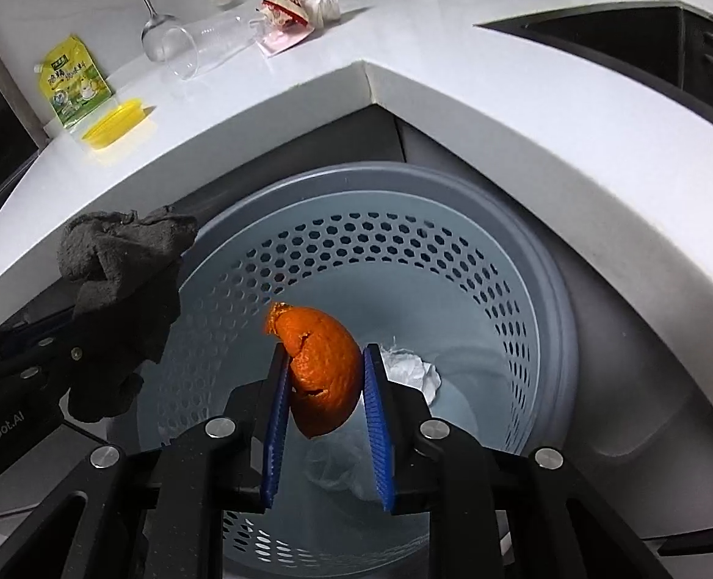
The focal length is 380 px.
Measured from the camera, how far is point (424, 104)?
0.18 metres

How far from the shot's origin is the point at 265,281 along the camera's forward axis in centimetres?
30.8

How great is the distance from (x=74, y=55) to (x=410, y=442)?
0.86m

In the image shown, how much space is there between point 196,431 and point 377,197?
21.1 centimetres

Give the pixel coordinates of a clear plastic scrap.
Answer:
(339, 469)

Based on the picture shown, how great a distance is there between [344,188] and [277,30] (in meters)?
0.22

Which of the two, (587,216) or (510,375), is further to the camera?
(510,375)

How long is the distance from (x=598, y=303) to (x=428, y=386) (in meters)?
0.27

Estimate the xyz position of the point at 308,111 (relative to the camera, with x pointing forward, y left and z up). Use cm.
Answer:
(23.4, 3.1, 12.1)

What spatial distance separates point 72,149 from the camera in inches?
14.30

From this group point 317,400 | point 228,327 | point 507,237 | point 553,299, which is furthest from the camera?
point 228,327

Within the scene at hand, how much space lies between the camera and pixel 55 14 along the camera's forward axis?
0.40m

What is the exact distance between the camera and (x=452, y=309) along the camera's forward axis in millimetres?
295

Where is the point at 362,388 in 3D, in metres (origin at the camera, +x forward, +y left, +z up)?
(0.117, -0.002, -0.031)

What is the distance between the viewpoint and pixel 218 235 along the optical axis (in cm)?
26.3

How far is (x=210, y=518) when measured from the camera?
5.3cm

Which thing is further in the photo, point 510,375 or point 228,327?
point 228,327

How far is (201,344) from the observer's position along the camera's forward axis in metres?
0.28
